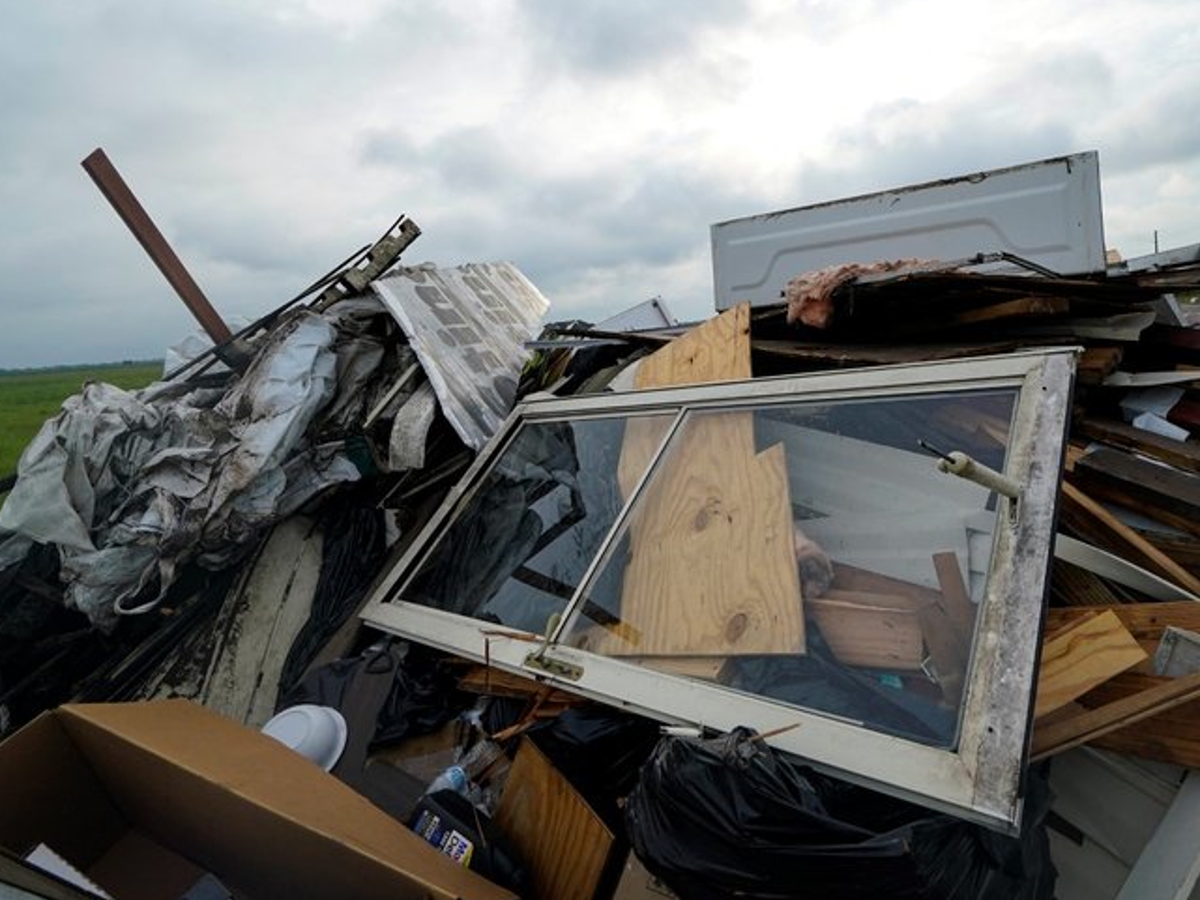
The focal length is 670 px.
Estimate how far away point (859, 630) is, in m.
1.515
